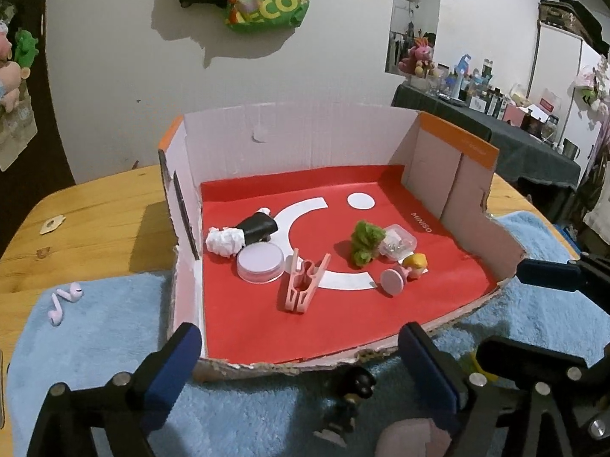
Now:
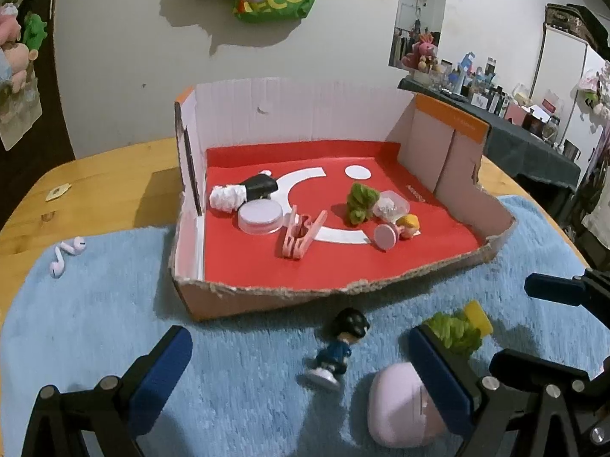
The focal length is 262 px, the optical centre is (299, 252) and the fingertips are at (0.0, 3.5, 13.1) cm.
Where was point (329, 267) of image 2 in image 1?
[334, 319]
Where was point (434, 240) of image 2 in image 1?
[442, 277]
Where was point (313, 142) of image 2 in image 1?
[313, 169]
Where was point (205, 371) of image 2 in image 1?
[214, 432]
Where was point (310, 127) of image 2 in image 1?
[309, 154]
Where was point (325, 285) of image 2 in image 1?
[331, 344]
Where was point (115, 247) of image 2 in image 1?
[111, 295]
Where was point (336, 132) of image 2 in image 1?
[336, 157]
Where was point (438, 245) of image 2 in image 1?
[447, 282]
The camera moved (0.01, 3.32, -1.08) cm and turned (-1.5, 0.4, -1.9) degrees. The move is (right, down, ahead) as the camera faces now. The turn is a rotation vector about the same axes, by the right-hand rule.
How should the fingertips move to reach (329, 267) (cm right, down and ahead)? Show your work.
Match in image 1: (334, 319)
Lens distortion: small
With the camera's turn undone = (334, 319) rotated by (1.5, -0.4, 1.9) degrees = (330, 313)
Shift in y = 313 − 267 = 46 px
Pixels from centre = 313 − 252 = 61 px
Depth = (focal length × move down − pixels from centre × move ahead) / shift = (262 × 3.32 − 61 × (-1.08)) / 46 = (869.84 − (-65.88)) / 46 = 935.72 / 46 = 20.3 cm
Right of the camera = (x − centre x) × depth / focal length = (329 − 299) × 20.3 / 262 = 2.3 cm
Down from the camera = (y − centre y) × depth / focal length = (267 − 252) × 20.3 / 262 = 1.2 cm
From the fingertips = (right, down, depth) − fingertips = (2.3, 1.2, 20.3) − (0.0, 3.5, 13.1) = (2.3, -2.3, 7.2) cm
Between the fingers? no
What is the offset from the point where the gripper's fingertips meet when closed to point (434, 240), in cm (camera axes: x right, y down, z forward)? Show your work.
Match in image 1: (442, 277)
Lens distortion: too large to triangulate
Depth by eye ≈ 22.2 cm
Right of the camera ≈ 12.6 cm
Down from the camera ≈ -1.1 cm
From the fingertips = (right, down, depth) − fingertips = (12.6, -1.1, 22.2) − (0.0, 3.5, 13.1) = (12.6, -4.6, 9.1) cm
Between the fingers? no
